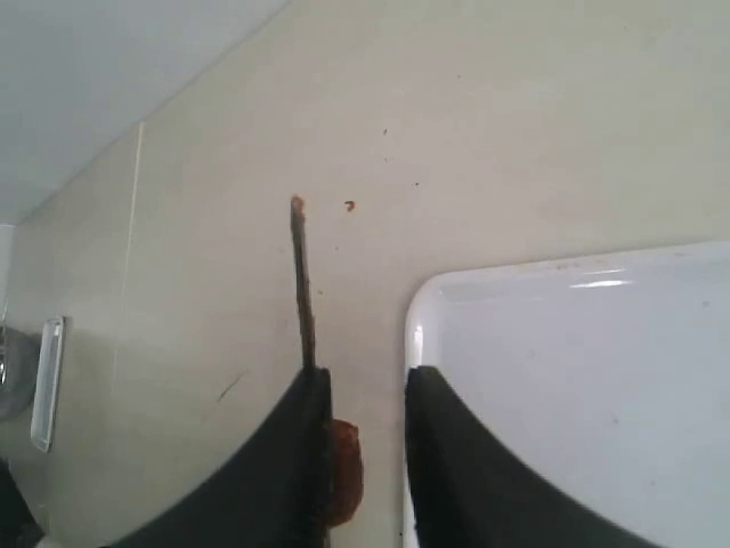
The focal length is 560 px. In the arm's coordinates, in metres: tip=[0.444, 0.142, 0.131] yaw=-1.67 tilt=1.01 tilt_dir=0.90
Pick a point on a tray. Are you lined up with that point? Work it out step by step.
Tray: at (570, 378)
Where the gripper would land, going straight down: (688, 376)
Offset right in the image ≈ -0.049 m
Offset up in the image ≈ -0.005 m
Image right, in the arm's axes = (cos(yaw), sin(yaw)) = (cos(-1.67), sin(-1.67)) = (-0.099, -0.995)
Image up, in the arm's axes = (-sin(yaw), cos(yaw)) = (0.995, -0.099)
Move = offset right × image right + offset up × image up = -0.049 × (-0.099, -0.995) + (-0.005) × (0.995, -0.099) = (0.000, 0.049) m
Target = tip + move = (0.444, 0.142) + (0.000, 0.049) = (0.444, 0.191) m
Distance to move = √(0.000² + 0.049²) = 0.049 m
Lined up (within 0.02 m)? 0.049 ≥ 0.02, so no
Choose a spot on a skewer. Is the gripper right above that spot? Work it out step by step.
Skewer: at (305, 297)
Where the gripper would land, going straight down: (688, 376)
Offset right in the image ≈ -0.275 m
Offset up in the image ≈ 0.034 m
Image right, in the arm's axes = (cos(yaw), sin(yaw)) = (cos(-1.67), sin(-1.67)) = (-0.099, -0.995)
Image up, in the arm's axes = (-sin(yaw), cos(yaw)) = (0.995, -0.099)
Move = offset right × image right + offset up × image up = -0.275 × (-0.099, -0.995) + 0.034 × (0.995, -0.099) = (0.061, 0.270) m
Target = tip + move = (0.444, 0.142) + (0.061, 0.270) = (0.505, 0.412) m
Distance to move = √(0.061² + 0.270²) = 0.277 m
Lined up (within 0.02 m)? 0.277 ≥ 0.02, so no
